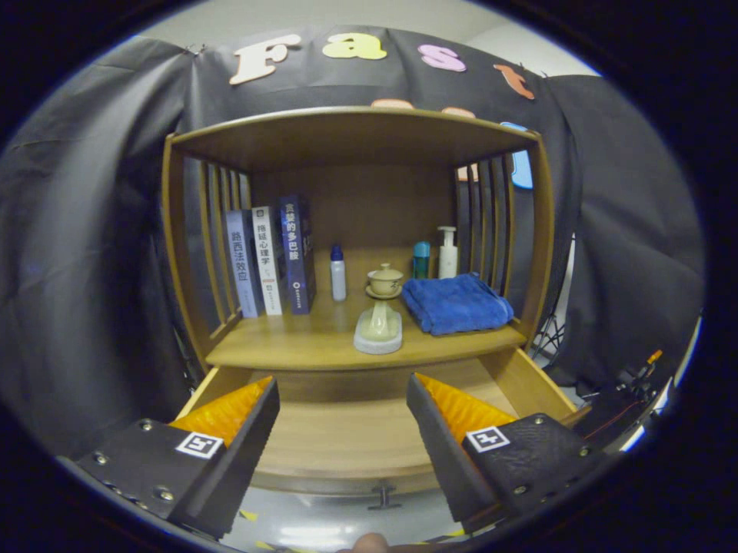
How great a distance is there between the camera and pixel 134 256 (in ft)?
1.432

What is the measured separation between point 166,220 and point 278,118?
0.208m

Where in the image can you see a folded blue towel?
(457, 305)

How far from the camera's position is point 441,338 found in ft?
1.305

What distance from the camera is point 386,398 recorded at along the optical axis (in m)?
0.407

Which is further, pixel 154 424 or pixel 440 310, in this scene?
pixel 440 310

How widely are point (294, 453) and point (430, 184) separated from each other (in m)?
0.719

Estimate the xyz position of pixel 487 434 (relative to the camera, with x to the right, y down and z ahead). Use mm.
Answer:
(47, 66, 68)

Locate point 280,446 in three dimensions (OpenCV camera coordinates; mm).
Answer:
(-122, 289, 273)

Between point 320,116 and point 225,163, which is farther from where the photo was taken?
point 225,163

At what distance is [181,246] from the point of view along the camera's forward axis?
274mm

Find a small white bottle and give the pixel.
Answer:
[338, 273]

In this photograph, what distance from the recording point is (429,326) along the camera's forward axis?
0.405 m

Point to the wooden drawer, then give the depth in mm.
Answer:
(345, 442), 298 mm

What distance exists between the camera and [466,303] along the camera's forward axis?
41.8 centimetres

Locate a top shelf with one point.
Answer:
(353, 131)

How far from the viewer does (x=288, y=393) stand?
0.403 metres

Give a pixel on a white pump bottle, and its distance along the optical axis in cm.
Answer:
(447, 251), 58.9 cm

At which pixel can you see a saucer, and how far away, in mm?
(383, 294), 574 mm

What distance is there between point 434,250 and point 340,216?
26.9 centimetres

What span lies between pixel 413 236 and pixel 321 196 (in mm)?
262

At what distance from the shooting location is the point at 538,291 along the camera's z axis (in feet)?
1.121

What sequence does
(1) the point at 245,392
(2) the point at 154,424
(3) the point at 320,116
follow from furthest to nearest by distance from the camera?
(3) the point at 320,116 > (1) the point at 245,392 > (2) the point at 154,424
